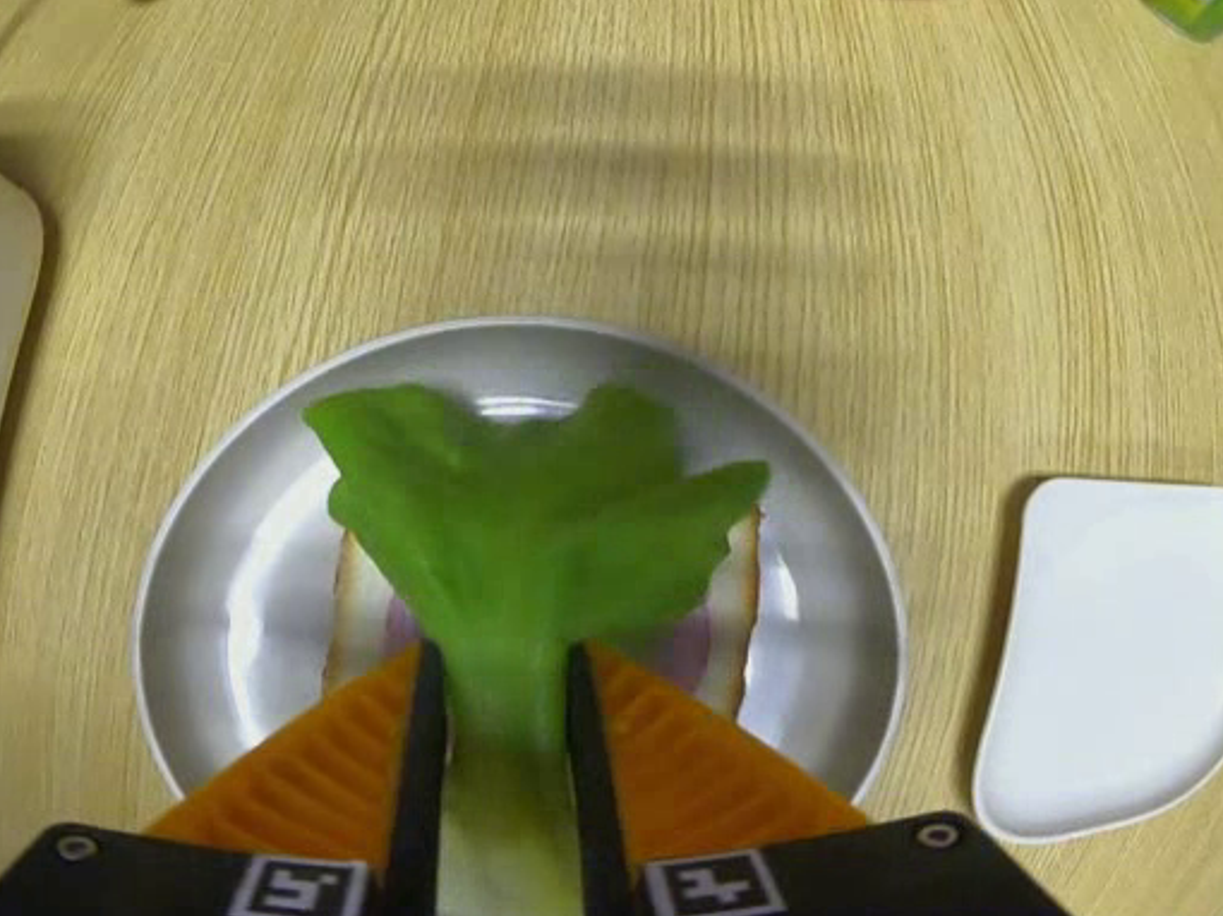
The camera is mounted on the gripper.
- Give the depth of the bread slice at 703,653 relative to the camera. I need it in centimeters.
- 19.2 cm
